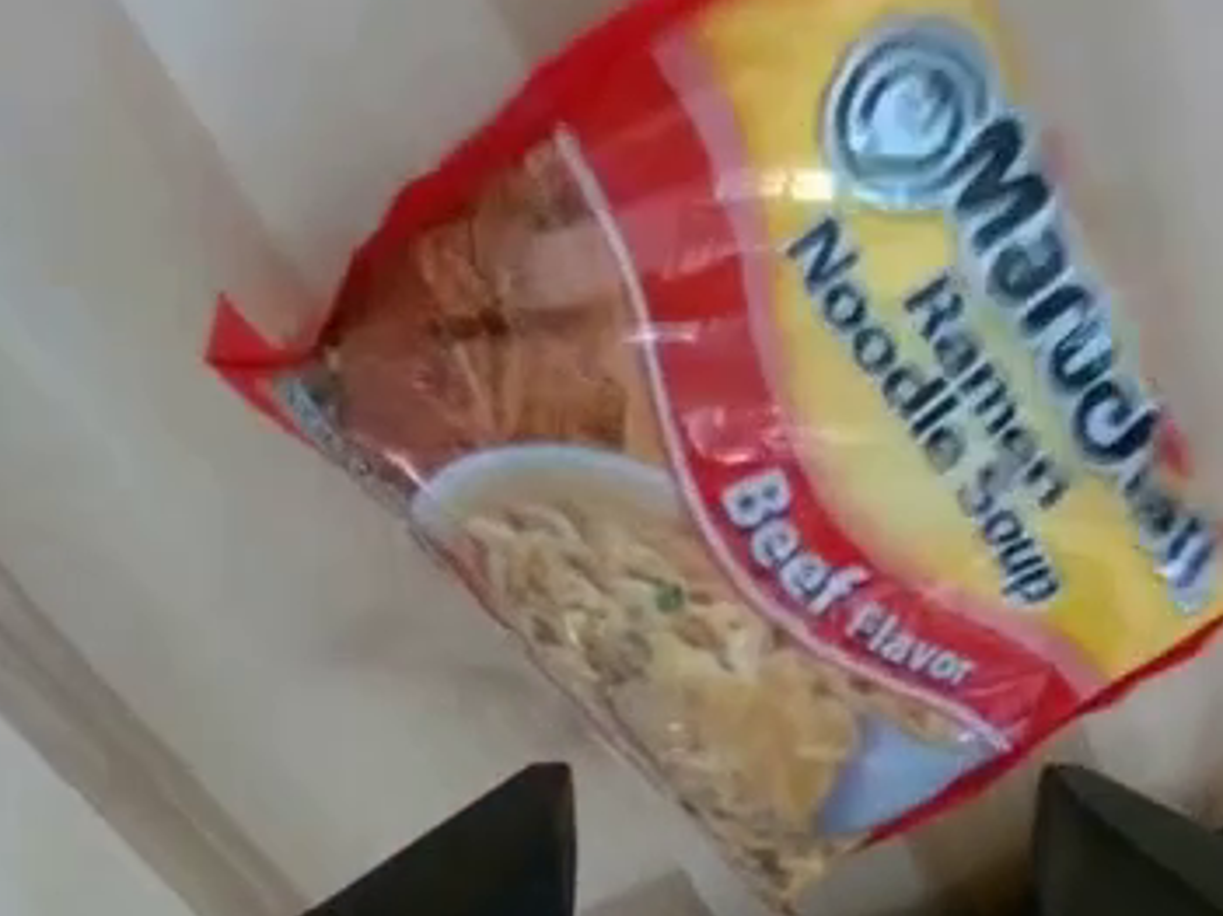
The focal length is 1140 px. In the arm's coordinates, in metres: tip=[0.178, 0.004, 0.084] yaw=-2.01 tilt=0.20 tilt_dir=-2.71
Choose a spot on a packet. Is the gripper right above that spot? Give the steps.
Packet: at (711, 368)
Where the gripper would land: (711, 556)
Error right in the picture: about 0.000 m
Error up in the picture: about 0.025 m
Picture right, in the arm's axes = (cos(yaw), sin(yaw)) = (cos(-2.01), sin(-2.01)) = (-0.425, -0.905)
Picture up, in the arm's axes = (-sin(yaw), cos(yaw)) = (0.905, -0.425)
Move = error right * picture right + error up * picture up = 0.000 * (-0.425, -0.905) + 0.025 * (0.905, -0.425) = (0.023, -0.011) m
Target = tip + move = (0.178, 0.004) + (0.023, -0.011) = (0.201, -0.007) m
Length of the move = sqrt(0.023^2 + (-0.011)^2) = 0.025 m
Lined up (within 0.02 m)? 0.025 >= 0.02, so no
